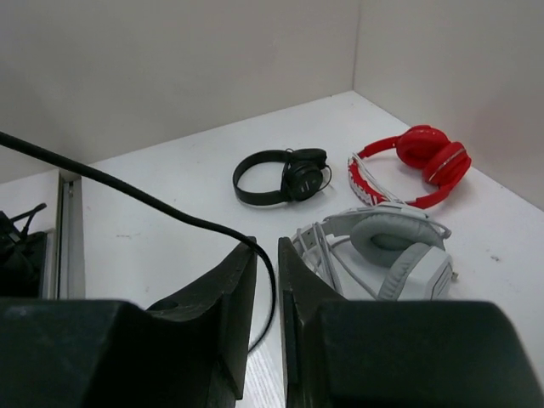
- Find the real distance, not the image one, between the point at (350, 116) and the point at (338, 102).
- 7.9 cm
- What is the Euclidean distance between the point at (34, 40) and the point at (317, 245)?
- 56.9 cm
- Is the point at (338, 102) or the point at (34, 40) the nearer one?
- The point at (34, 40)
- how far past the point at (113, 53) is the point at (218, 116), depth-wise
- 17.2 cm
- So how far away from us is the point at (461, 92) in this picture?
- 60.1 cm
- Which sits further from the lens, the point at (350, 116) or the point at (317, 245)?
- The point at (350, 116)
- Next, the distance between the point at (113, 53) and the point at (218, 116).
- 24.9 cm
